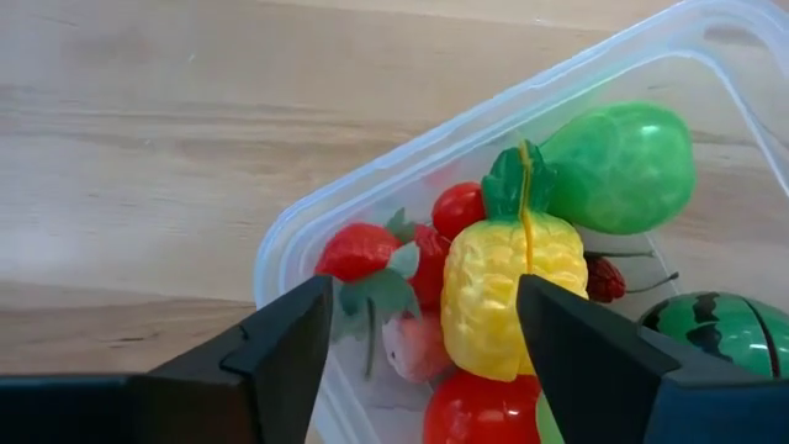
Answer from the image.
### Which word, left or right, makes 'the striped melon near (715,326) is not to the ___ of the gripper' false from the camera's view?
right

### Which way could the strawberry near (359,250) slide in the image and risk hitting the striped melon near (715,326), left or right?
right

### Which direction, right or left, do you sweep the green pear near (623,167) to get it farther from the gripper, as the camera sees it?
right

### After a 180-degree roll of the camera about its lens axis, is the strawberry near (359,250) pictured to the right or left of the green pear near (623,167)?
right

